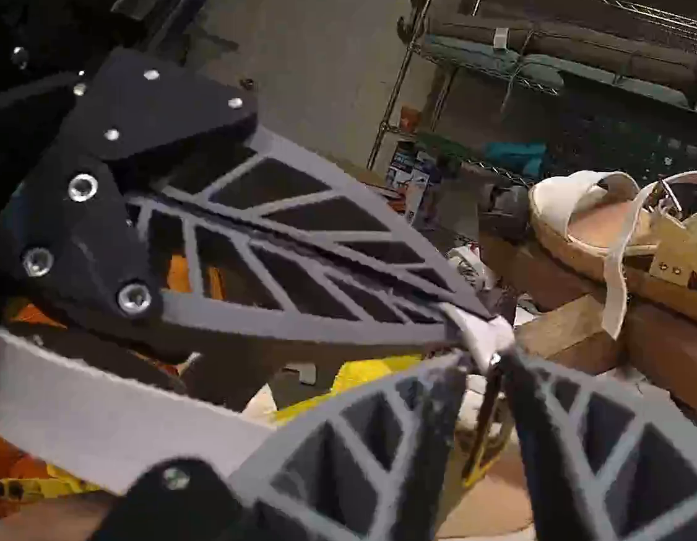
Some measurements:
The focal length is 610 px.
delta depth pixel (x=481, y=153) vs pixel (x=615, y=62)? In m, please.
0.402 metres
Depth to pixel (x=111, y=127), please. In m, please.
0.118 metres
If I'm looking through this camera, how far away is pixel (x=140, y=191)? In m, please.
0.124 metres
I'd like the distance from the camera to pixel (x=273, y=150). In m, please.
0.126 metres
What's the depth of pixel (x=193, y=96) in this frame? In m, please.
0.122 metres
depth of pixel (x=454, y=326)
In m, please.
0.124 metres
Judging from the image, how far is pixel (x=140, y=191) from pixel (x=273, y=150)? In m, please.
0.027 metres
